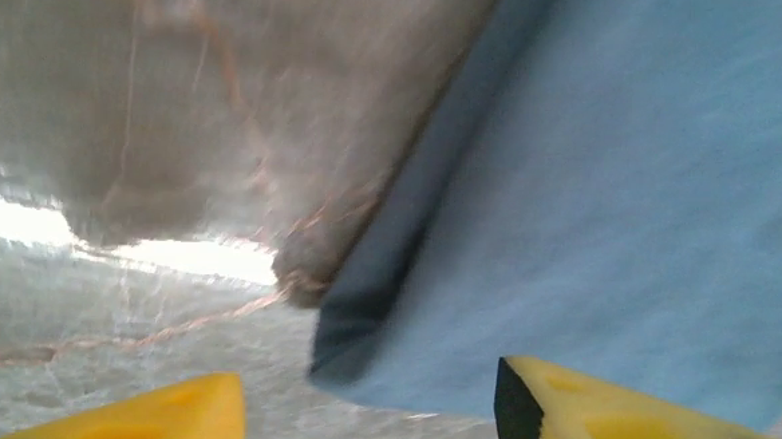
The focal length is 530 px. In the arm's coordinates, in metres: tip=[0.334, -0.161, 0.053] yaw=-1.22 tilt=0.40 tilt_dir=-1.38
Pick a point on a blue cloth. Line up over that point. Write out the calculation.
Blue cloth: pixel (587, 214)
Spot straight below the gripper: (304, 259)
Offset right in the picture ≈ 0.073 m
Offset up in the picture ≈ 0.002 m
Picture right, in the arm's axes = (cos(yaw), sin(yaw)) = (cos(-1.22), sin(-1.22)) = (0.344, -0.939)
Picture up, in the arm's axes = (-sin(yaw), cos(yaw)) = (0.939, 0.344)
Move = offset right × picture right + offset up × picture up = 0.073 × (0.344, -0.939) + 0.002 × (0.939, 0.344) = (0.027, -0.068) m
New position = tip + move = (0.334, -0.161) + (0.027, -0.068) = (0.361, -0.229) m
Length of the move = √(0.027² + (-0.068)²) = 0.073 m
Lined up before moving (within 0.02 m)? 0.073 ≥ 0.02, so no
